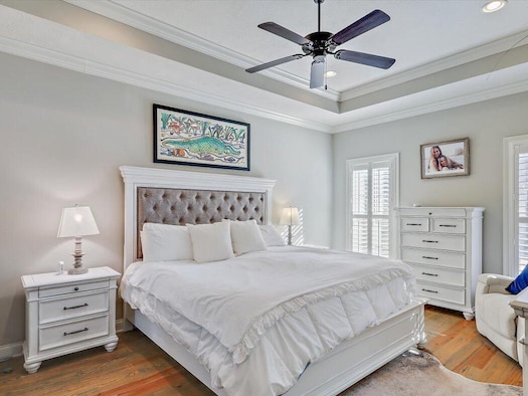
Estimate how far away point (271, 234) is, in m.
4.188
